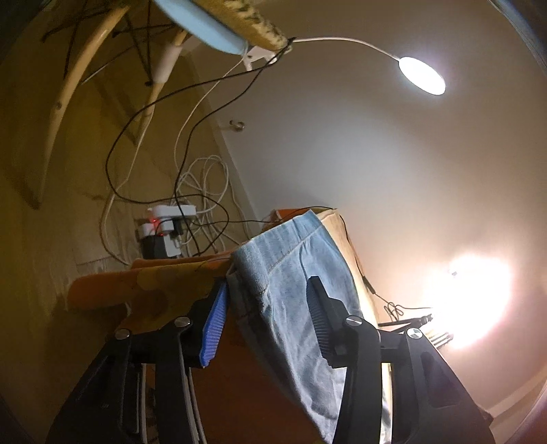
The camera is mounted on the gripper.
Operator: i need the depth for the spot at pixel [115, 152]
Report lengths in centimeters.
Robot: 38.7 centimeters
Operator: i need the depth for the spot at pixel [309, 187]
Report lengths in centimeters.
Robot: 69.0 centimeters
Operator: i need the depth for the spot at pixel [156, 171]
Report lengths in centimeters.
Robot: 49.3 centimeters
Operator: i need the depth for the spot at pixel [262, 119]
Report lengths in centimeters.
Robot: 71.5 centimeters
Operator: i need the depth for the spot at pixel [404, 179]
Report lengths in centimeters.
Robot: 56.7 centimeters
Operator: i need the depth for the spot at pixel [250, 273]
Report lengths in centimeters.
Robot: 11.2 centimeters
